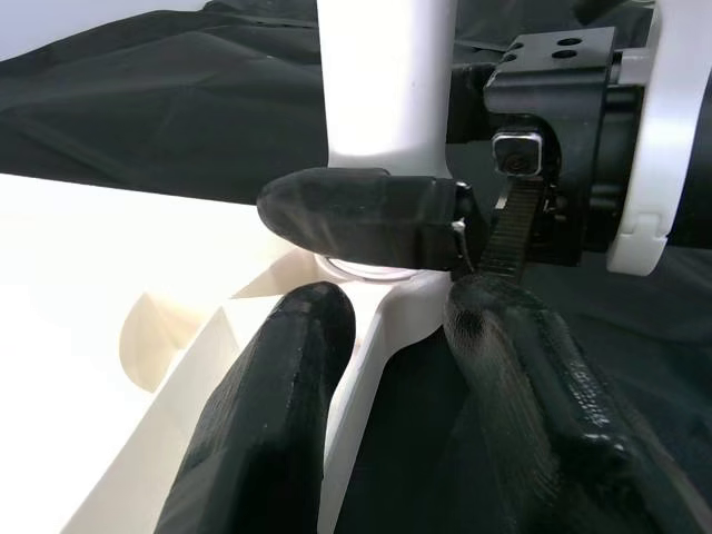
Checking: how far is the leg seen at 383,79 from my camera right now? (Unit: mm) about 125 mm
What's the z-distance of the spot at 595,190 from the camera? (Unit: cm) about 11.5 cm
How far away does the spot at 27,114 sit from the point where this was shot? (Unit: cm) about 39.3 cm
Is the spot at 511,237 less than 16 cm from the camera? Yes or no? yes
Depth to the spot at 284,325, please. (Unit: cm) about 7.4 cm
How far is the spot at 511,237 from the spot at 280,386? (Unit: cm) about 7.4 cm
